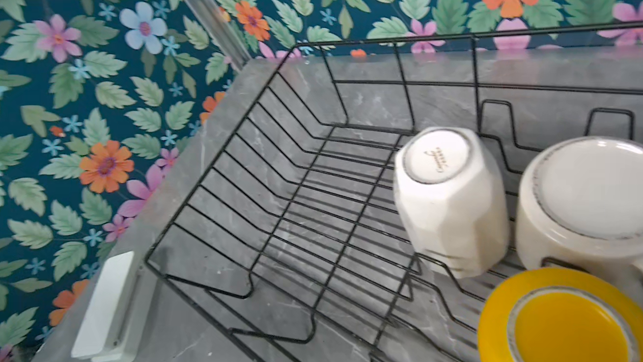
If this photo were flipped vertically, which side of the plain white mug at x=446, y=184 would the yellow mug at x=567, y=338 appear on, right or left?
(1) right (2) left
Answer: 1
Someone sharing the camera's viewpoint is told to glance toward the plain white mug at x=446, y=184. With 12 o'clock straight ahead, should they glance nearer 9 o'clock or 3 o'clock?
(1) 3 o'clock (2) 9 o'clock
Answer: 1
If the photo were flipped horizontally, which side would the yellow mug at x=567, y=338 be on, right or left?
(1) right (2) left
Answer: 2
